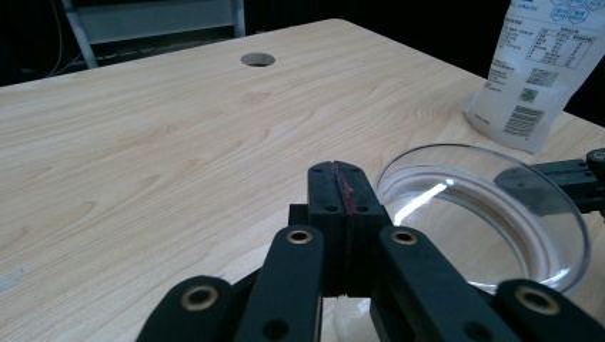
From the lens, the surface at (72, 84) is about thirty-six centimetres away.
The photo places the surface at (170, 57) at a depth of forty-three centimetres.
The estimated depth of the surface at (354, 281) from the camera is eight centimetres.
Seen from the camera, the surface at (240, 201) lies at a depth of twenty-five centimetres.
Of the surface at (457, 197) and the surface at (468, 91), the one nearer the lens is the surface at (457, 197).
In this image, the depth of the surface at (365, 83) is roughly forty-two centimetres.
